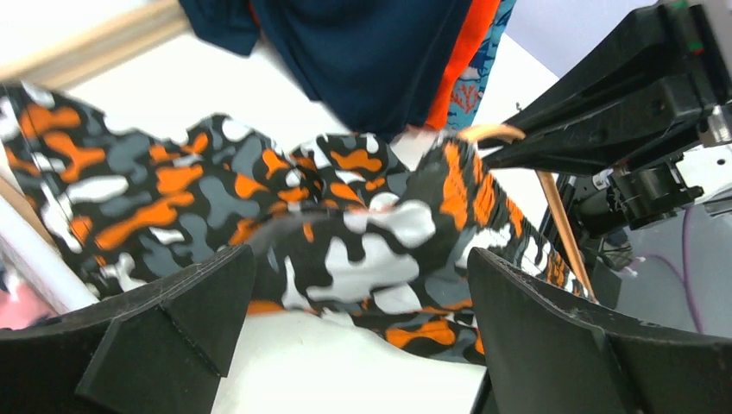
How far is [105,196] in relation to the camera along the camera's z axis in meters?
0.31

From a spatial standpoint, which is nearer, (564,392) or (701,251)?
(564,392)

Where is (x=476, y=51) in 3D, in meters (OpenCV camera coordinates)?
(0.118, -0.178, 0.415)

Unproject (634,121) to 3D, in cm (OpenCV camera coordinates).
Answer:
(13.6, -4.7, 19.1)

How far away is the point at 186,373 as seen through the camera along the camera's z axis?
0.320ft

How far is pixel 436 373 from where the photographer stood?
39.9 cm

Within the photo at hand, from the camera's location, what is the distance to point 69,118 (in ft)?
1.06

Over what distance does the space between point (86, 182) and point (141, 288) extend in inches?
10.97

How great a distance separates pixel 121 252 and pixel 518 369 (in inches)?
12.61

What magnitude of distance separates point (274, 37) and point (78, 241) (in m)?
0.29

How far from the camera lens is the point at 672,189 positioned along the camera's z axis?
43.3cm

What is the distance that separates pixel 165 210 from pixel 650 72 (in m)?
0.36

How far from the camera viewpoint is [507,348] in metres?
0.10

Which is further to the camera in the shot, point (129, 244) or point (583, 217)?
point (583, 217)

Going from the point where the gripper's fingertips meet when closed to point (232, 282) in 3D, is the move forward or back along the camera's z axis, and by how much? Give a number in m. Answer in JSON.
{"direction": "back", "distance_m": 0.021}

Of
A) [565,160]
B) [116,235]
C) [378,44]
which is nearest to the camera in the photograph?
[565,160]

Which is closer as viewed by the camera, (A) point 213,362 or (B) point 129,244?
(A) point 213,362

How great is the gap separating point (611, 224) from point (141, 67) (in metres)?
0.62

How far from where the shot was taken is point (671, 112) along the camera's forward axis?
0.570 ft

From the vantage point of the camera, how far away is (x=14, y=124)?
301mm

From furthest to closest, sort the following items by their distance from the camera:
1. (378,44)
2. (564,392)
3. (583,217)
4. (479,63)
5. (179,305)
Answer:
(583,217) > (479,63) > (378,44) > (179,305) > (564,392)

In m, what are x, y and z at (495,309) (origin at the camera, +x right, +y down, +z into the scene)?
(0.038, 0.030, 0.114)

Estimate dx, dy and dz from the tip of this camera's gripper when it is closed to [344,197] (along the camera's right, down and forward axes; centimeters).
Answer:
(-2.1, -3.0, 22.3)

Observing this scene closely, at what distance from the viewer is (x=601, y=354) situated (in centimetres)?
6.0

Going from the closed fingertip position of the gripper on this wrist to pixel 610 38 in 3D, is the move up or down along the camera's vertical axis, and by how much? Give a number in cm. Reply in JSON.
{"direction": "up", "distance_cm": 11.0}

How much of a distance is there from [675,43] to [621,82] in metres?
0.03

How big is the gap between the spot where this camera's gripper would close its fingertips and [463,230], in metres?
0.04
